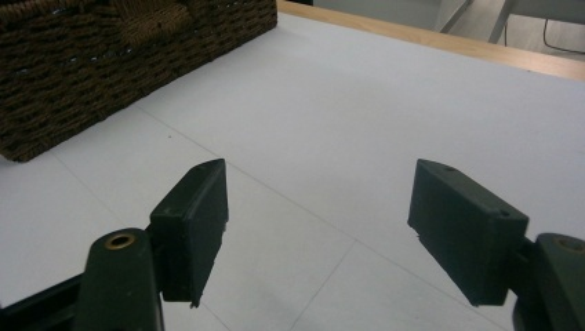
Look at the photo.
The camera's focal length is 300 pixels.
| camera-nearest of the point at (291, 266) and the point at (552, 97) | The point at (291, 266). |
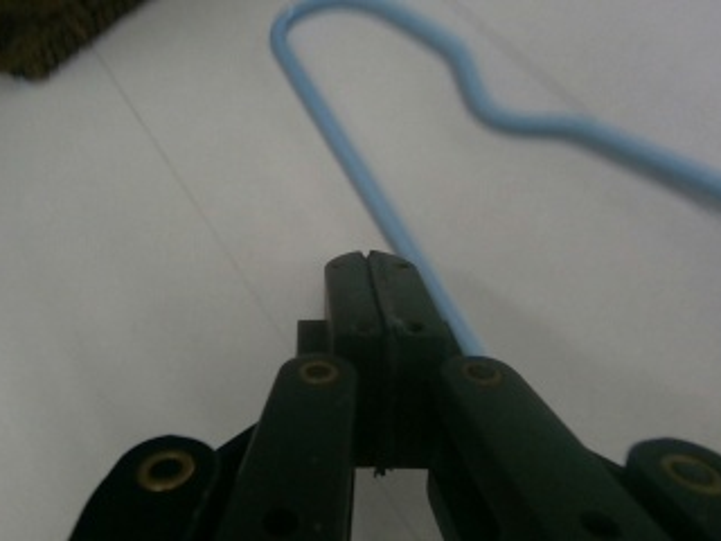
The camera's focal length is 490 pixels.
| camera-nearest of the point at (701, 170) and the point at (61, 176) | The point at (701, 170). |
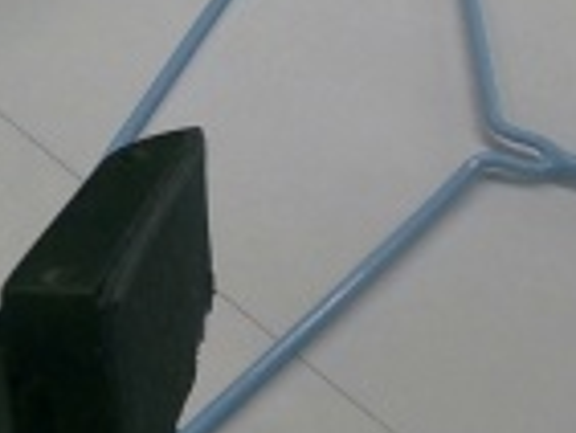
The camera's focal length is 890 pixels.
| camera-nearest of the point at (26, 210) and the point at (386, 394) | The point at (386, 394). |
